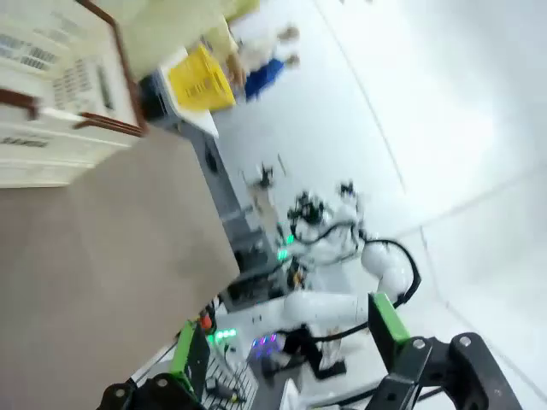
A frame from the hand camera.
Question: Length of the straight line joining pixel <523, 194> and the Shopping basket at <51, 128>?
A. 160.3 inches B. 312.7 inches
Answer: A.

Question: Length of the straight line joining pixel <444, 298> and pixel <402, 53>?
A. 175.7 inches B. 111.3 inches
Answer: B.

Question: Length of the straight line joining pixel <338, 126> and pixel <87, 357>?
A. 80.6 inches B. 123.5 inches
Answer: B.

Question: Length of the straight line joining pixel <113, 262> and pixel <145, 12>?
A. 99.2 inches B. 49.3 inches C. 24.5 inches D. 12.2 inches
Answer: C.

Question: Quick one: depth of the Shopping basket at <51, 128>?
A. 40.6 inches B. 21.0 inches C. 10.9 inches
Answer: C.

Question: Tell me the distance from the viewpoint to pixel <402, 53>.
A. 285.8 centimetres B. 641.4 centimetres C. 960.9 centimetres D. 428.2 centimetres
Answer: A.

